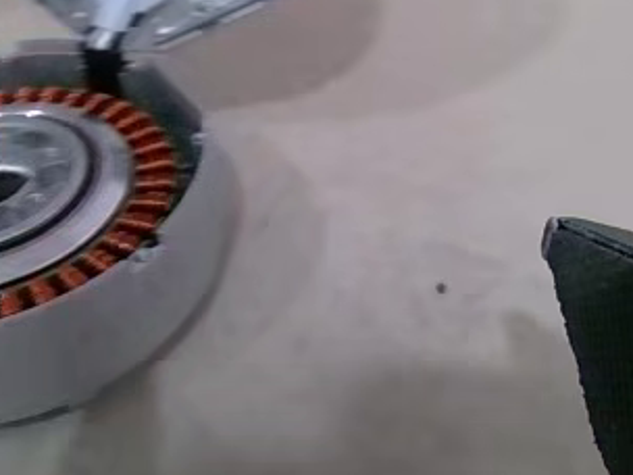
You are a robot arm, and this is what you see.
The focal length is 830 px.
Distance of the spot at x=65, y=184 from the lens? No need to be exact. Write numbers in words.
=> Sixteen centimetres.
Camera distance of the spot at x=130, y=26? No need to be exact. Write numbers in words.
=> Eighteen centimetres.
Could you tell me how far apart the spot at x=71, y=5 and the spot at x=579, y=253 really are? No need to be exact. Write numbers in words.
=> Thirteen centimetres.
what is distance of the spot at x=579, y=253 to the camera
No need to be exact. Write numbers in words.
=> Ten centimetres.
